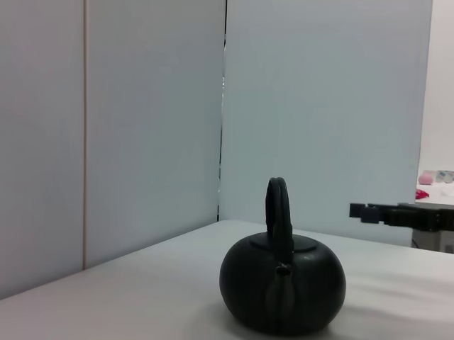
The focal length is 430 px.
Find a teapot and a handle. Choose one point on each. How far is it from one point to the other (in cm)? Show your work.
Teapot: pixel (282, 279), depth: about 40.3 cm
Handle: pixel (279, 229), depth: about 41.1 cm
Offset across the image: about 4.5 cm
Depth offset = 41.1 - 40.3 = 0.8 cm
Total distance = sqrt(offset across the image^2 + depth offset^2) = sqrt(4.5^2 + 0.8^2) = 4.6 cm
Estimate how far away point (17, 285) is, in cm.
53.1
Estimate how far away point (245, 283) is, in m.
0.419
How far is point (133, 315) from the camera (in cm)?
47.9
